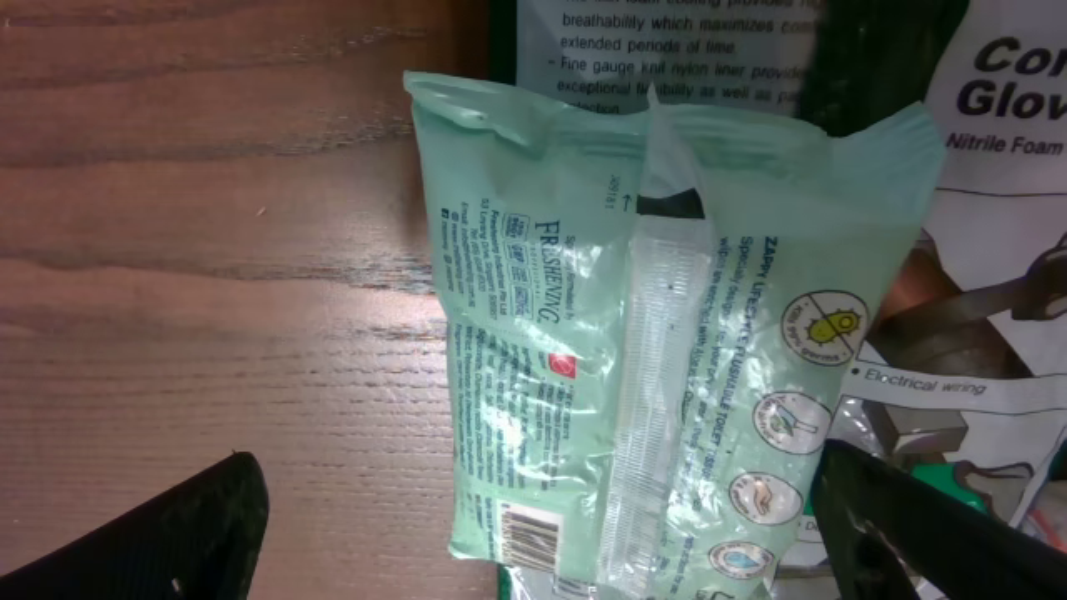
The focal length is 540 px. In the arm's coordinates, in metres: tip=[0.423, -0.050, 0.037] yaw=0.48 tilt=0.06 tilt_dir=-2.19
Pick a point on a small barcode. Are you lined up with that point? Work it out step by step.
Small barcode: at (530, 537)
Going straight down, the gripper lands at: (533, 428)
Error right in the image ≈ -0.001 m
Error up in the image ≈ -0.036 m
Image right, in the arm's axes = (cos(yaw), sin(yaw)) = (cos(0.48), sin(0.48)) = (0.887, 0.462)
Image up, in the arm's axes = (-sin(yaw), cos(yaw)) = (-0.462, 0.887)
Move = error right × image right + error up × image up = -0.001 × (0.887, 0.462) + (-0.036) × (-0.462, 0.887) = (0.016, -0.032) m
Target = tip + move = (0.423, -0.050) + (0.016, -0.032) = (0.439, -0.082) m
Distance to move = √(0.016² + (-0.032)²) = 0.036 m
Lined up (within 0.02 m)? 0.036 ≥ 0.02, so no
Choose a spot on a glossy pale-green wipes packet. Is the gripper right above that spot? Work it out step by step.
Glossy pale-green wipes packet: at (551, 334)
Going straight down, the gripper lands at: (533, 428)
Error right in the image ≈ 0.004 m
Error up in the image ≈ 0.024 m
Image right, in the arm's axes = (cos(yaw), sin(yaw)) = (cos(0.48), sin(0.48)) = (0.887, 0.462)
Image up, in the arm's axes = (-sin(yaw), cos(yaw)) = (-0.462, 0.887)
Move = error right × image right + error up × image up = 0.004 × (0.887, 0.462) + 0.024 × (-0.462, 0.887) = (-0.008, 0.023) m
Target = tip + move = (0.423, -0.050) + (-0.008, 0.023) = (0.415, -0.027) m
Distance to move = √((-0.008)² + 0.023²) = 0.024 m
Lined up (within 0.02 m)? 0.024 ≥ 0.02, so no
